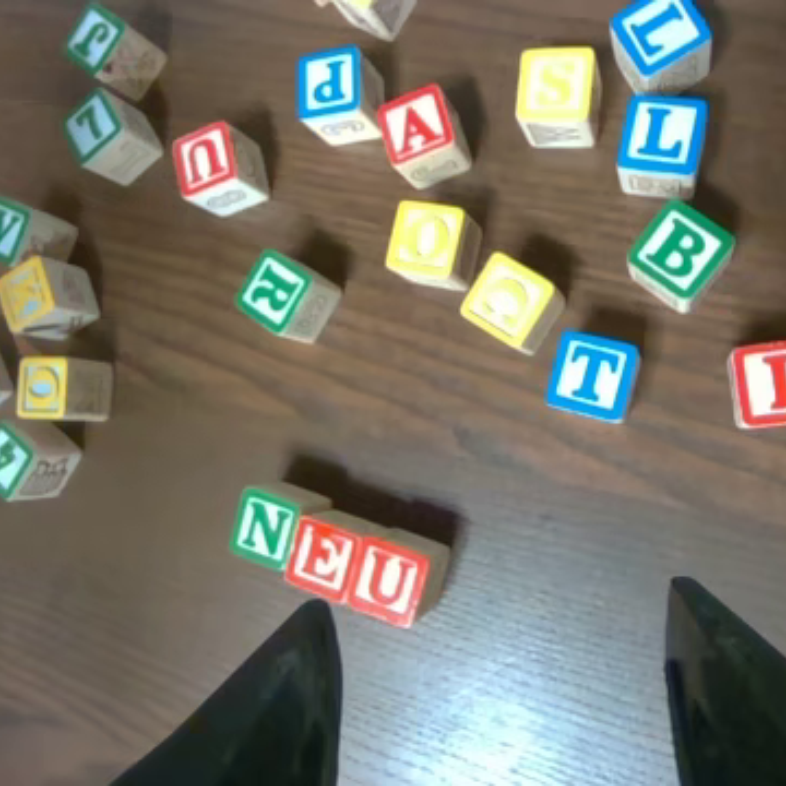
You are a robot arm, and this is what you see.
In this shot, the vertical image direction of the green-faced cube located at [684, 249] with respect to the red-faced cube located at [776, 370] is up.
For the green-faced cube located at [684, 249] to be centred across the width of the image, it must move to the left.
